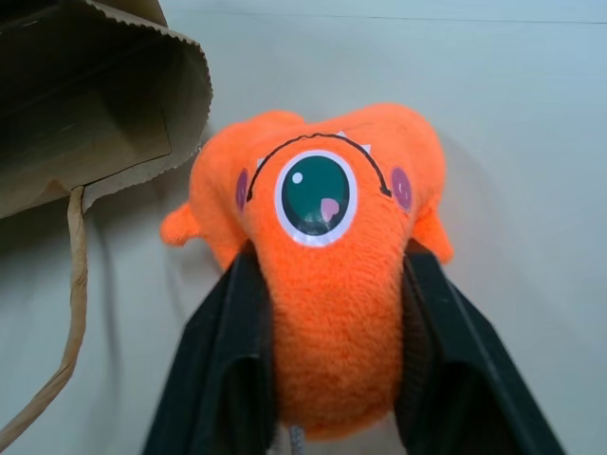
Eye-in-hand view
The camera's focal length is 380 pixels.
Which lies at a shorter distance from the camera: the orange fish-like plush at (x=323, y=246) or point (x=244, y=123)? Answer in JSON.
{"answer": "orange fish-like plush at (x=323, y=246)"}
